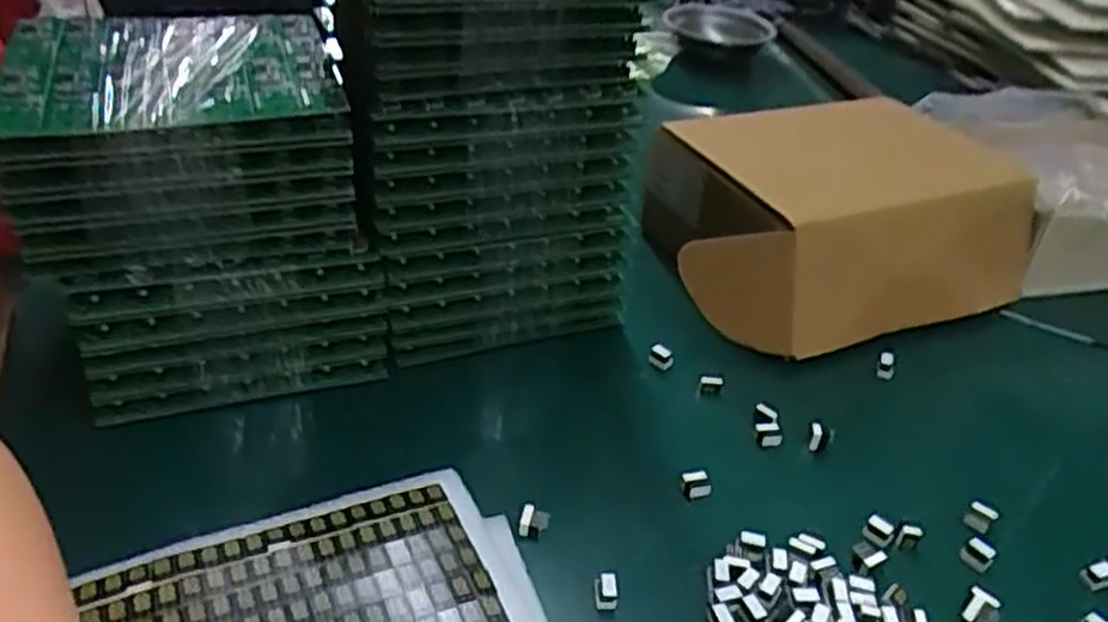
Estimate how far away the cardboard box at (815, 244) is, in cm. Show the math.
Edge pixels: (646, 234), (1037, 186)
Real size ~ 27.8 cm
Apparent size = sqrt((1037 - 646)**2 + (234 - 186)**2) = 394 px
Focal length ~ 850 px
Distance = focal length * real size / apparent size = 850 * 27.8 / 394 = 60.0 cm
